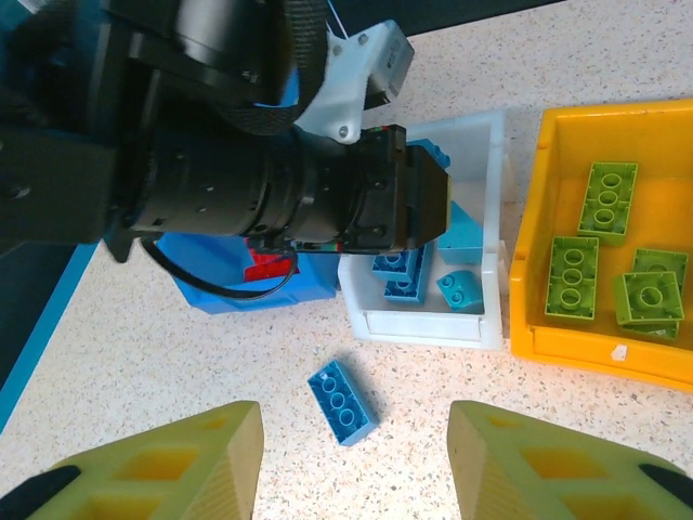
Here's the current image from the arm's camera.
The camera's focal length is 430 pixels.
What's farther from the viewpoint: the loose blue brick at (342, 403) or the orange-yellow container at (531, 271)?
the loose blue brick
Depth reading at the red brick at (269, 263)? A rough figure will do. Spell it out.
four hundred forty-six millimetres
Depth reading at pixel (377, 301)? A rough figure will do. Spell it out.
three hundred seventy millimetres
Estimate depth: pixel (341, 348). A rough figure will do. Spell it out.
three hundred ninety-five millimetres
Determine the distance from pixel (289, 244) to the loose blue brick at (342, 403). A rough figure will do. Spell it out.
two hundred millimetres
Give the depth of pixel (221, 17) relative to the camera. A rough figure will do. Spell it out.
one hundred twenty-nine millimetres
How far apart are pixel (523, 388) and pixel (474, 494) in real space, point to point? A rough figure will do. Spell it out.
two hundred sixty-four millimetres
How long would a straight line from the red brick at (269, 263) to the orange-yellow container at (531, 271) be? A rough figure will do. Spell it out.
two hundred sixty-three millimetres
